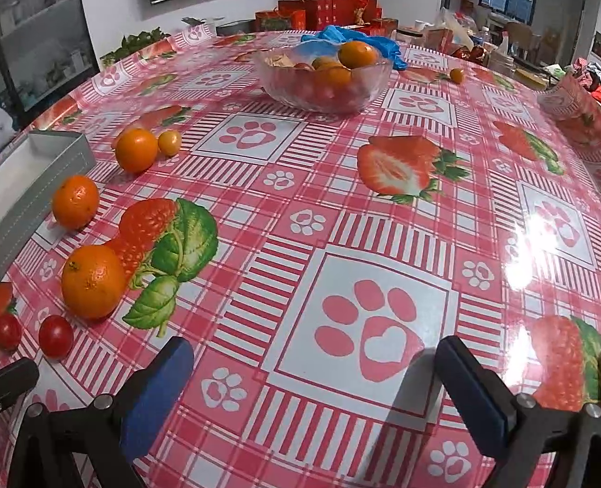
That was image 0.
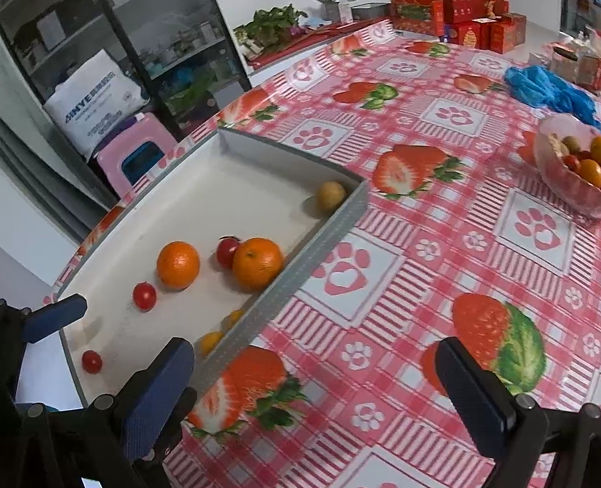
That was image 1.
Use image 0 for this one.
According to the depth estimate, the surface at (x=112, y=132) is 25.6 centimeters from the camera.
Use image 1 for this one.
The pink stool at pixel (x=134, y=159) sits 92.9 centimeters from the camera.
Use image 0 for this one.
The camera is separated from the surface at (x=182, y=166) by 19.4 centimeters.
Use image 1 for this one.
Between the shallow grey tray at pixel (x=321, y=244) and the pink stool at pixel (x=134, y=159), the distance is 103.0 centimeters.
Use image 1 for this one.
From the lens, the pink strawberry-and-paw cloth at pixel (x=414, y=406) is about 14.1 centimeters away.
